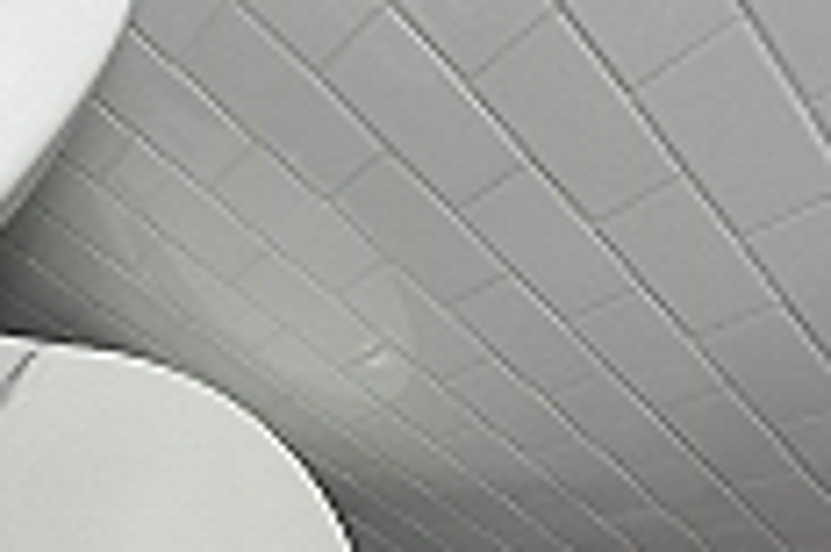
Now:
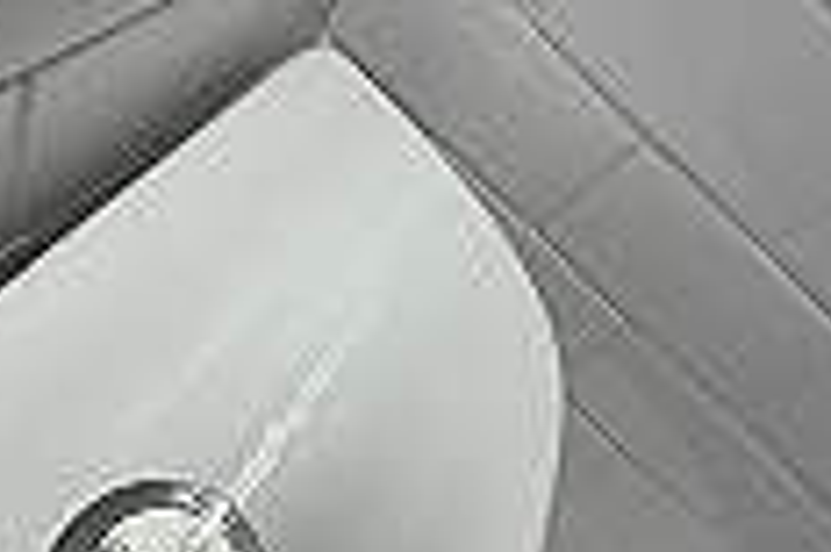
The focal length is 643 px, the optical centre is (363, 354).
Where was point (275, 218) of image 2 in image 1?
out of view
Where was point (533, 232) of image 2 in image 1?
out of view
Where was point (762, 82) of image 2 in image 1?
out of view
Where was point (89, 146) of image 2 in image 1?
out of view
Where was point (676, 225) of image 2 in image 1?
out of view
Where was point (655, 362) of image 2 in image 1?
[263, 39]
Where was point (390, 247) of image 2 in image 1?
out of view
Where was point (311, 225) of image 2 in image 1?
out of view
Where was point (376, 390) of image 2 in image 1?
out of view
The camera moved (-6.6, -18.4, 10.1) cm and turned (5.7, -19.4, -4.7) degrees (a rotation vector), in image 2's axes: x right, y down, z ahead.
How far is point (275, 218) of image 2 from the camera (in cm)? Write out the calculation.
Match in image 1: out of view, so can't triangulate
Estimated depth ≈ 24.6 cm
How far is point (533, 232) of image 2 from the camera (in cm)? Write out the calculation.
Match in image 1: out of view, so can't triangulate
Estimated depth ≈ 37.2 cm
